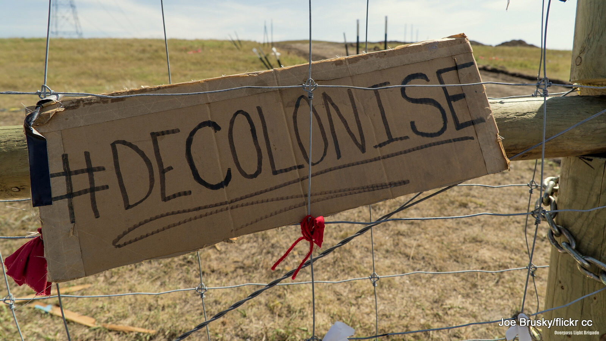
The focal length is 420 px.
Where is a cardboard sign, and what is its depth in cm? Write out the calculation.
Location: (257, 151)
Endpoints: (43, 209), (486, 104)
Size in pixels = sqrt((486 - 43)**2 + (209 - 104)**2) = 455 px
Real size ~ 61.6 cm
Depth = focal length * real size / size in pixels = 420 * 61.6 / 455 = 56.9 cm
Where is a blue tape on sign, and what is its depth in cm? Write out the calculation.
Location: (38, 160)
Endpoints: (39, 100), (42, 204)
Size in pixels = sqrt((42 - 39)**2 + (204 - 100)**2) = 104 px
Real size ~ 13.0 cm
Depth = focal length * real size / size in pixels = 420 * 13.0 / 104 = 52.5 cm
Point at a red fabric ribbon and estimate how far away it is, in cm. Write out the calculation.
Location: (30, 266)
Endpoints: (25, 243), (36, 293)
Size in pixels = sqrt((36 - 25)**2 + (293 - 243)**2) = 51 px
Real size ~ 6.8 cm
Depth = focal length * real size / size in pixels = 420 * 6.8 / 51 = 56.0 cm
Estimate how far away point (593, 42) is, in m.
0.619
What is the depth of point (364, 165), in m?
0.588
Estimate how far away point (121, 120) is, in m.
0.545
